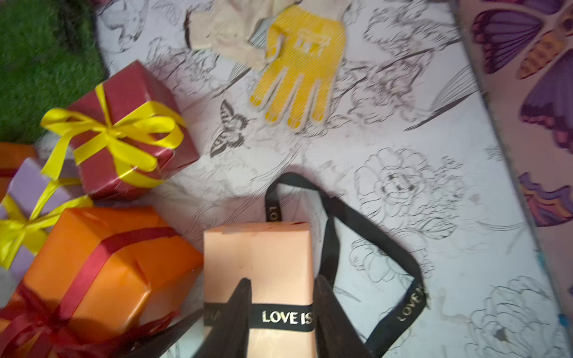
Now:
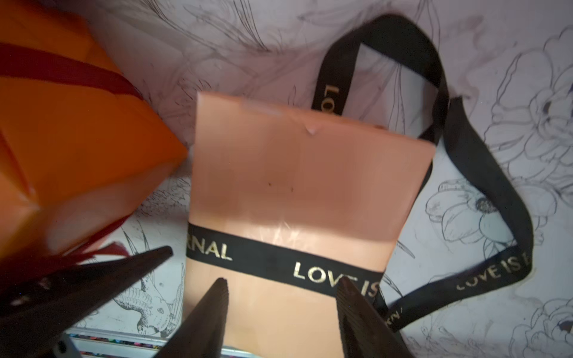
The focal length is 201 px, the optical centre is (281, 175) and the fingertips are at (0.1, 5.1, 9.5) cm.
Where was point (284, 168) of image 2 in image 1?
[246, 257]
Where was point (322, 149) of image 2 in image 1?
[261, 242]
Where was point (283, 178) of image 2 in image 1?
[246, 263]
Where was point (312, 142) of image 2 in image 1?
[256, 240]
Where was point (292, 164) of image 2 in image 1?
[249, 254]
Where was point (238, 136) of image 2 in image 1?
[223, 246]
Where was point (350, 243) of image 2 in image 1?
[288, 290]
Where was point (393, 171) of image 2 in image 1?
[295, 243]
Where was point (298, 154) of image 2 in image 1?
[251, 248]
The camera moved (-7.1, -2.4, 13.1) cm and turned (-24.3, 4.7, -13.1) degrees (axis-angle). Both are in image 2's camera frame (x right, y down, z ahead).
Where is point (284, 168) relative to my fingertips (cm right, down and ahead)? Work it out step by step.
Match in image 1: (246, 257)
Lens distortion: small
Without the rotation = (246, 257) rotated by (24.3, -4.7, 13.1) degrees = (224, 158)
Shift in x = 224 - 284 = -60 px
Pixels from centre = 224 - 281 = -57 px
Depth = (focal length * move right - pixels from centre * move ahead) / shift = (201 * (-7.1) - (-57) * 13.1) / (-60) = (-1427.1 - (-746.7)) / (-60) = -680.4 / (-60) = 11.3 cm
Right of the camera = (x - centre x) * depth / focal length = (284 - 281) * 11.3 / 201 = 0.2 cm
Down from the camera = (y - centre y) * depth / focal length = (168 - 175) * 11.3 / 201 = -0.4 cm
From the fingertips = (right, down, depth) - fingertips = (0.2, -0.4, 11.3) - (0.1, 5.1, 9.5) = (0.1, -5.5, 1.8) cm
Is that point where the fingertips would close? no
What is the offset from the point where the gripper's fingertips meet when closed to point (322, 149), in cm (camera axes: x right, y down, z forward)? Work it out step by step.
Match in image 1: (261, 242)
Lens distortion: small
Without the rotation = (261, 242) rotated by (24.3, -4.7, 13.1) degrees = (241, 147)
Shift in x = 241 - 322 = -81 px
Pixels from centre = 241 - 281 = -40 px
Depth = (focal length * move right - pixels from centre * move ahead) / shift = (201 * (-7.1) - (-40) * 13.1) / (-81) = (-1427.1 - (-524)) / (-81) = -903.1 / (-81) = 11.1 cm
Right of the camera = (x - centre x) * depth / focal length = (322 - 281) * 11.1 / 201 = 2.3 cm
Down from the camera = (y - centre y) * depth / focal length = (149 - 175) * 11.1 / 201 = -1.4 cm
From the fingertips = (right, down, depth) - fingertips = (2.3, -1.4, 11.1) - (0.1, 5.1, 9.5) = (2.2, -6.5, 1.6) cm
Is that point where the fingertips would close? no
